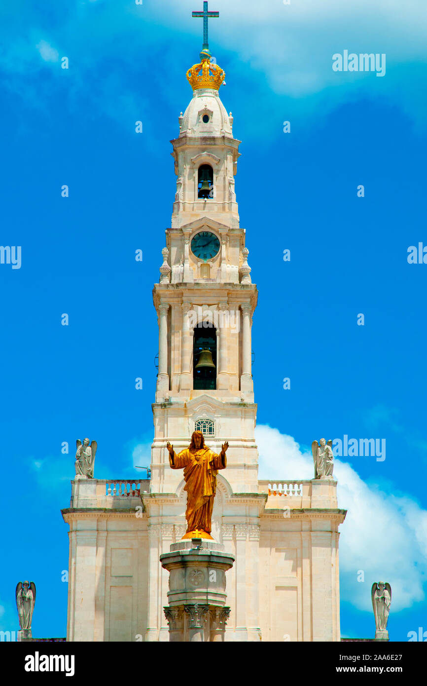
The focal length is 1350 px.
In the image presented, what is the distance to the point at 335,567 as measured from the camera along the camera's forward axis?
211 feet

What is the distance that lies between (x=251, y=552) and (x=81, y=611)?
8570 mm

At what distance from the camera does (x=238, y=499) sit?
63.1 metres

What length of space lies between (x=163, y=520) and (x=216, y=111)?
22.2 m

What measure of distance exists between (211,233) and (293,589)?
18.3 m

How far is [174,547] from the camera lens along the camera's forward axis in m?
42.0

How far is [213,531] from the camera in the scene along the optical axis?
62.7 metres

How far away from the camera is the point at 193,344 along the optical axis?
6750 cm

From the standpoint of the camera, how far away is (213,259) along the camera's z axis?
68.7 m

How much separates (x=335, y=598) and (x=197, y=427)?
1041 centimetres

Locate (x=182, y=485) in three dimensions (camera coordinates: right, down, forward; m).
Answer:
(-1.47, 6.66, 63.41)

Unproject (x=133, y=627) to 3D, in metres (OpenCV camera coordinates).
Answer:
(-3.75, 13.37, 63.69)

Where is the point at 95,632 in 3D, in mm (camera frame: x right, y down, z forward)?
(-5534, 13552, 63438)

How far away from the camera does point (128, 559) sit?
213 ft

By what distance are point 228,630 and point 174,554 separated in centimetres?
2103

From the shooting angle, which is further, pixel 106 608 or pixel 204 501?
pixel 106 608

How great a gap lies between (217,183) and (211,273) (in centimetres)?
493

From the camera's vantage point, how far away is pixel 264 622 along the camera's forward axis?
6338 cm

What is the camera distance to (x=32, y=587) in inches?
2498

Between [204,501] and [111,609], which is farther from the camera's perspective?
[111,609]

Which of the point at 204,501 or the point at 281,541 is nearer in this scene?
the point at 204,501
